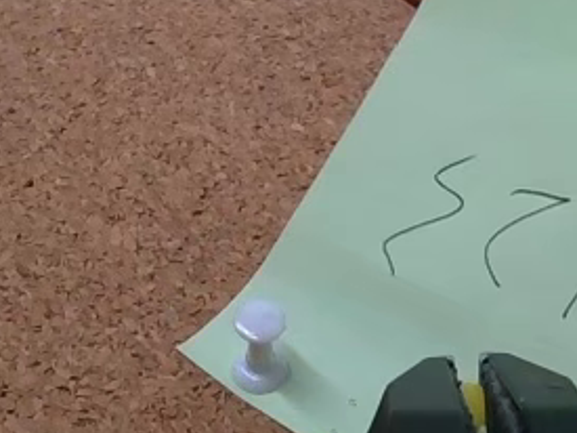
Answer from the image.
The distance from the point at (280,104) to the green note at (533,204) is 5.8 cm.
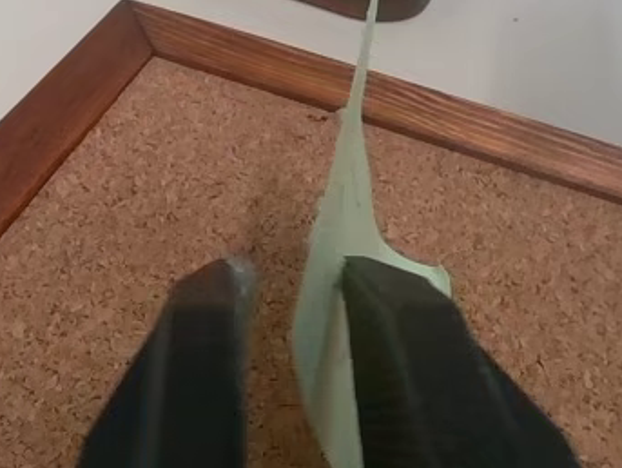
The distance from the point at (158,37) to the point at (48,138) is 4.6 cm.
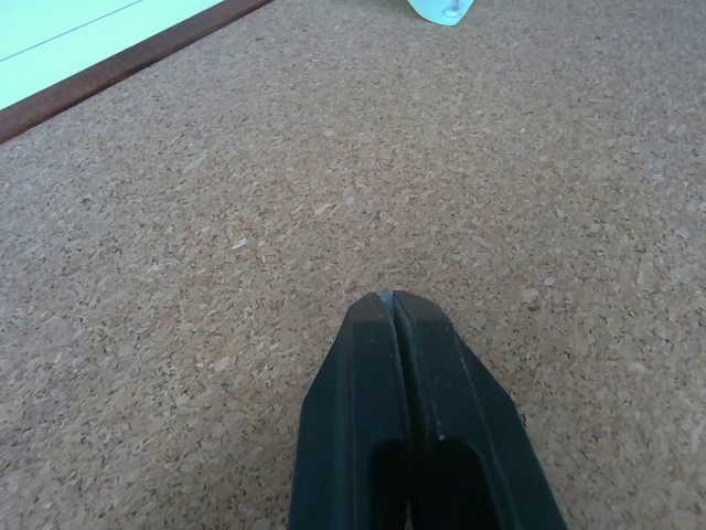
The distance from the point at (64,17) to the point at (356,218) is 24.4 cm.
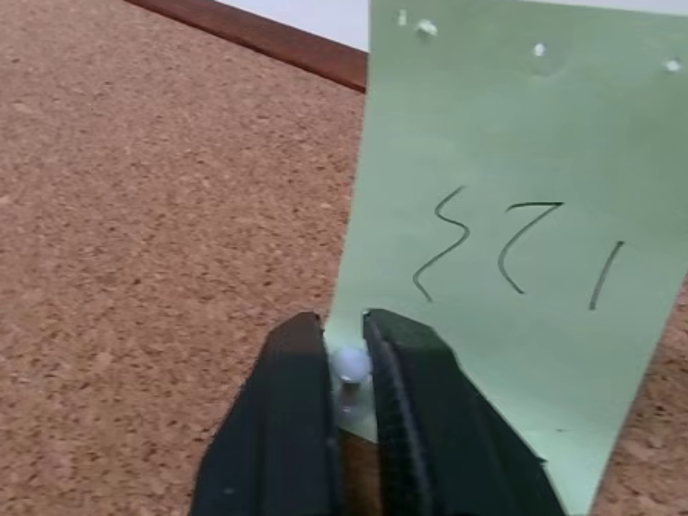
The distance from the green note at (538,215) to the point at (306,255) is 5.4 cm.
